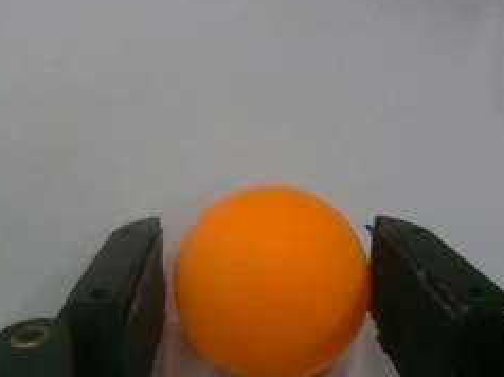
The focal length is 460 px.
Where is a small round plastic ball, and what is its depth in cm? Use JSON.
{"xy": [267, 284], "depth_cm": 7.5}
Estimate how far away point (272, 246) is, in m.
0.078
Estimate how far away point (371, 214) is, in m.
0.139
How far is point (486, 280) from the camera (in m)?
0.069
